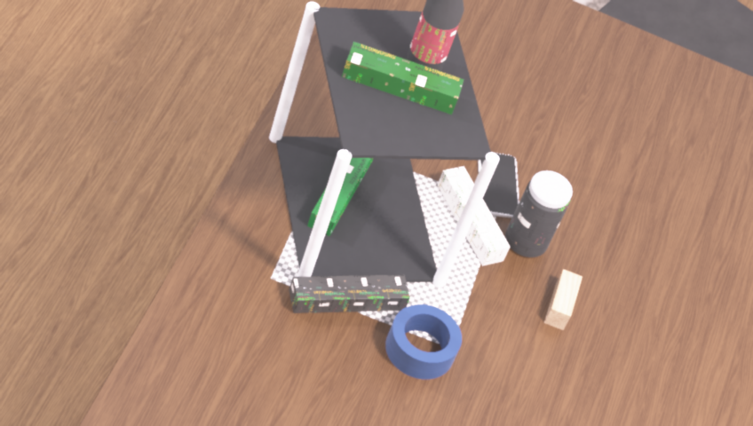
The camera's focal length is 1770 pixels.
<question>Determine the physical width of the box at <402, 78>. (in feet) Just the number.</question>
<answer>0.2</answer>
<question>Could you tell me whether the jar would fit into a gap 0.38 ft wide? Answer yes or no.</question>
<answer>Yes</answer>
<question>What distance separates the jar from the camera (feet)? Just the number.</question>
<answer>9.8</answer>
